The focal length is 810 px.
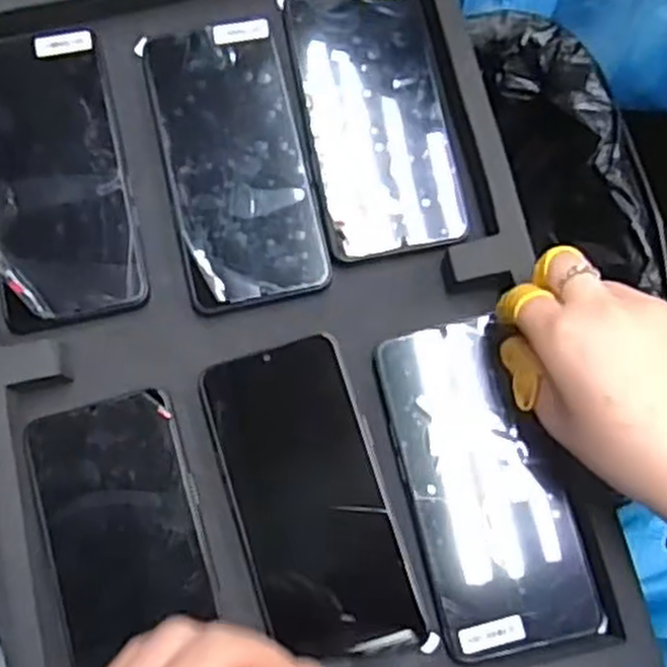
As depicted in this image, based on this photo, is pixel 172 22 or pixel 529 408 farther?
pixel 172 22

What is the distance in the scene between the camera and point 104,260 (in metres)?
0.435

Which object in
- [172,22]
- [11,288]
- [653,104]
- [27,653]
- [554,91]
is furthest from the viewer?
[653,104]

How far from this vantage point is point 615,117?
0.518 metres

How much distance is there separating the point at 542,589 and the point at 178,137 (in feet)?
0.997

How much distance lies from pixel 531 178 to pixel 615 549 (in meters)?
0.301

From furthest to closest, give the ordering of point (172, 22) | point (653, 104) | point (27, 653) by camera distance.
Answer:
point (653, 104)
point (172, 22)
point (27, 653)

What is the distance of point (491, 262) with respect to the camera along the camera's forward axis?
42.1cm

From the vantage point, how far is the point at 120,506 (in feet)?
1.319

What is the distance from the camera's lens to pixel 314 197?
448 mm

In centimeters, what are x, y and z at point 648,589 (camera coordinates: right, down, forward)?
(20.0, 16.3, 51.4)

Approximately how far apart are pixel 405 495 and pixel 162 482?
0.123 metres

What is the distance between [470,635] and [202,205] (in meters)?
0.260

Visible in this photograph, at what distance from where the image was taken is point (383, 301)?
44.4 centimetres

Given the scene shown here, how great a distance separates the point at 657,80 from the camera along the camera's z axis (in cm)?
59.8

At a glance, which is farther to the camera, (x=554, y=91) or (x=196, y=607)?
(x=554, y=91)

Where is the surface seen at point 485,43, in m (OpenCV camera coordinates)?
(0.099, -0.190, 0.533)

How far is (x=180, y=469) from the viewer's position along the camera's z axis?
1.332 ft

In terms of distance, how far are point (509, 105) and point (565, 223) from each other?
100 mm

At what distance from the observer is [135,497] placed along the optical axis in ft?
1.320

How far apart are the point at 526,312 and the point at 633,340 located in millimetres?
46

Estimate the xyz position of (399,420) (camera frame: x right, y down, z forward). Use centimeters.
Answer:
(3.4, 4.4, 41.4)
